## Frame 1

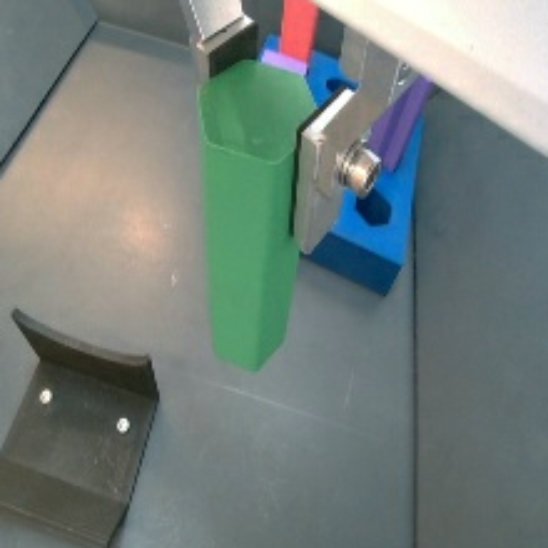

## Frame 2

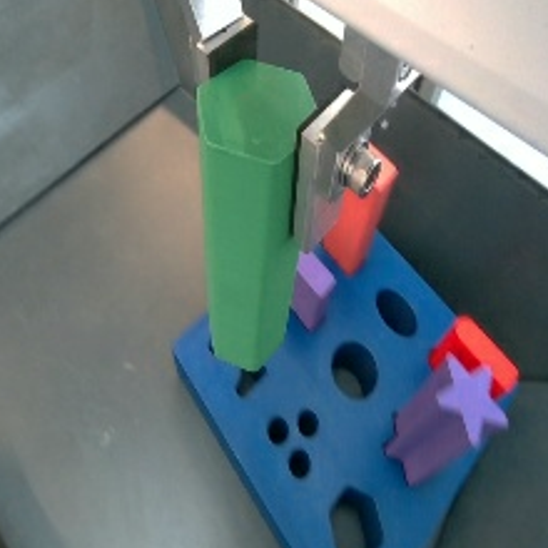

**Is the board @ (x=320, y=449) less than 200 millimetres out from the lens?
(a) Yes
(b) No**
b

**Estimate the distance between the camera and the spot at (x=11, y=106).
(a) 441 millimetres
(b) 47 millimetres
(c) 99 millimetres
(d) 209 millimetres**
a

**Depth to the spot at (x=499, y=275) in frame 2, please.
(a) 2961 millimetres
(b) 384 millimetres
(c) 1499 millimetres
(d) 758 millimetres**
b

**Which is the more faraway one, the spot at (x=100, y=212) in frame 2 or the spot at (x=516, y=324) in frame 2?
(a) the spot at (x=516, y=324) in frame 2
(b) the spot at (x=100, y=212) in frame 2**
b

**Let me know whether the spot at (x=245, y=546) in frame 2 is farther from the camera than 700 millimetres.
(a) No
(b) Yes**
a

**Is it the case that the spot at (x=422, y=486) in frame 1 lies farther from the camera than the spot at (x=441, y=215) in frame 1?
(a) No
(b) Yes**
a

